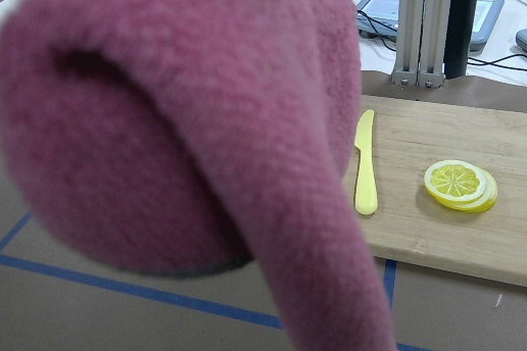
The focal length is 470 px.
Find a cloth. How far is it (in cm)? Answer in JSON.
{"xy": [178, 82], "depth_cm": 9.4}
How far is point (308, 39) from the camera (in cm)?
12.6
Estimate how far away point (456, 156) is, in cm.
52.1
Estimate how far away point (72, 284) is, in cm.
44.7
